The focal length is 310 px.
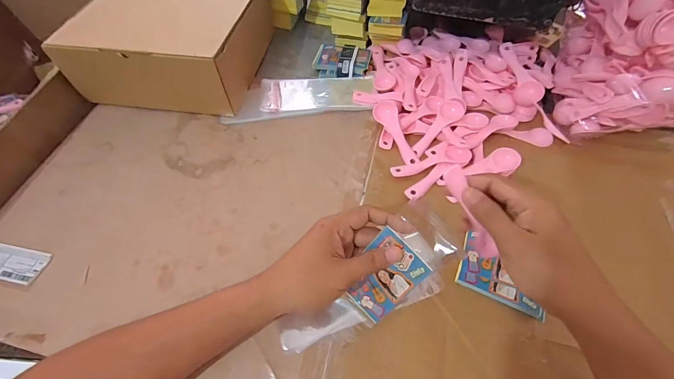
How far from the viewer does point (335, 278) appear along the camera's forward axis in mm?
286

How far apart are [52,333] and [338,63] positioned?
1.740 feet

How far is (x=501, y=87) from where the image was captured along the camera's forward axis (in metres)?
0.496

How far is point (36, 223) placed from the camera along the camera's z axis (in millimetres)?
405

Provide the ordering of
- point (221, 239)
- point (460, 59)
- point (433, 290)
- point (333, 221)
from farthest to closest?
point (460, 59), point (221, 239), point (433, 290), point (333, 221)

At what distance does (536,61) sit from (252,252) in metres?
0.602

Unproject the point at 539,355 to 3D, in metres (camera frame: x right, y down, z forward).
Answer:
(0.211, 0.173, 0.326)

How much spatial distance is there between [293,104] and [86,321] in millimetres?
389

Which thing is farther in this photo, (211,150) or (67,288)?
(211,150)

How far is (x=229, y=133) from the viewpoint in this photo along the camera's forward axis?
480 millimetres

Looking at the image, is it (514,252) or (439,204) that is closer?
(514,252)

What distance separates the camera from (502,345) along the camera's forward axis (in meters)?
0.333

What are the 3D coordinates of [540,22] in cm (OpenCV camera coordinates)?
(29.3, -24.1, 45.1)

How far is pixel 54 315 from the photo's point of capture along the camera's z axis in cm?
35.0

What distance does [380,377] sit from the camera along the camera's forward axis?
32.1 cm

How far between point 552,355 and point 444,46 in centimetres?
48.7

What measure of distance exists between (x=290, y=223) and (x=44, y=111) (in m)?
0.398

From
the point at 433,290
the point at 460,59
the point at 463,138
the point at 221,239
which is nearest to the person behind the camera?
the point at 433,290

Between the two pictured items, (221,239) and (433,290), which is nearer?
(433,290)

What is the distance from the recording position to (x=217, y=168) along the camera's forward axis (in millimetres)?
444

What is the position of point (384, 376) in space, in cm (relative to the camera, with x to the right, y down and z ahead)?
(4.8, 19.2, 32.1)

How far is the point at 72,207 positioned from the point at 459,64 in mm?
606

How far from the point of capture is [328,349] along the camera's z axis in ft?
1.079
